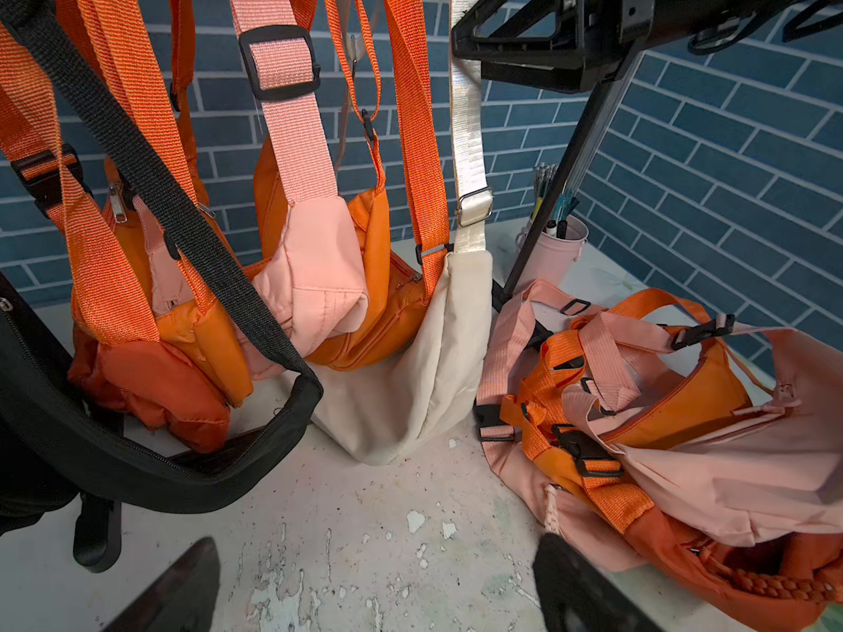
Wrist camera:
whats the distance to the pink strap at (281, 58) from the gripper fingers
[1] 11.7 centimetres
[2] 6.0 centimetres
[3] 22.7 centimetres
Answer: 3
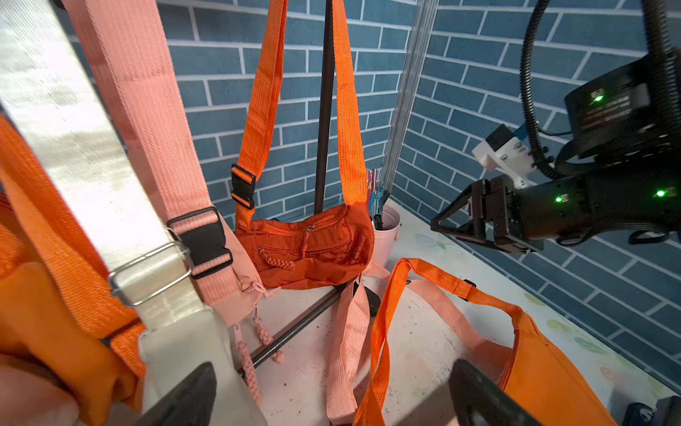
whats the distance to the doubled orange strap at (256, 144) from the gripper fingers
[1] 46.2 centimetres
[2] 22.4 centimetres
[3] 32.1 centimetres
[4] 66.4 centimetres
Answer: 3
